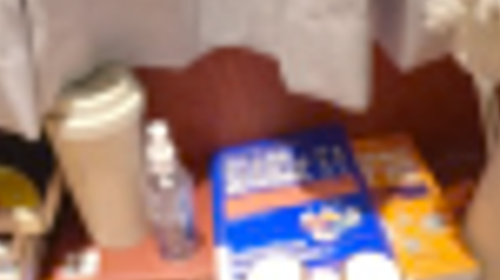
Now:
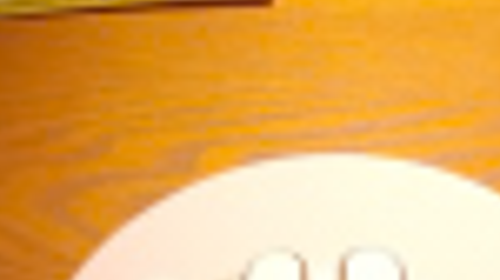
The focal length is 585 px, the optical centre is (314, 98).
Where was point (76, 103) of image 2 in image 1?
out of view
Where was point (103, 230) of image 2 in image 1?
out of view
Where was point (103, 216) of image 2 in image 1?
out of view
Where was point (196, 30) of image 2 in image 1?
out of view
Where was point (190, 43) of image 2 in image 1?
out of view
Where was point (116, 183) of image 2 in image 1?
out of view
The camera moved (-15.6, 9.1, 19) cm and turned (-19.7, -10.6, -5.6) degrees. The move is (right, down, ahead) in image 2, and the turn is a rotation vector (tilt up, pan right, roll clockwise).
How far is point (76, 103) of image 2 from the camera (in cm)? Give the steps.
In image 1: out of view, so can't triangulate
Depth ~ 28.8 cm
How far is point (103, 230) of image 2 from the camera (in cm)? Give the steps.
In image 1: out of view, so can't triangulate
Depth ~ 23.8 cm
